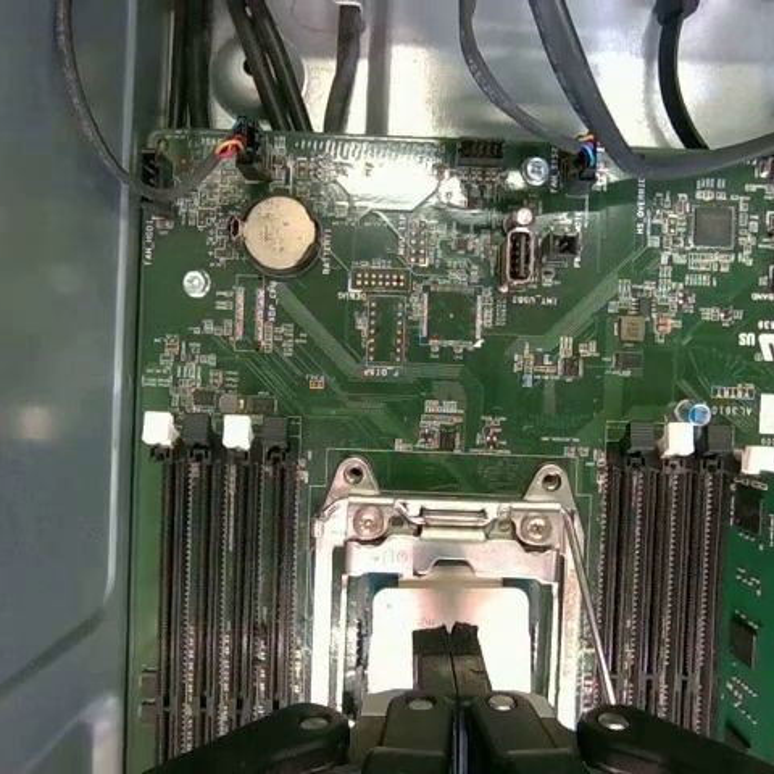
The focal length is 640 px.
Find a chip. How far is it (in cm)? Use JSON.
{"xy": [711, 221], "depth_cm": 18.2}
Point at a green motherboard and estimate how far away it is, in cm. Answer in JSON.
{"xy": [447, 323], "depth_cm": 18.1}
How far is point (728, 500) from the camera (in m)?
0.175
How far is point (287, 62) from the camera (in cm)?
19.0
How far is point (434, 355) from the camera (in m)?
0.181
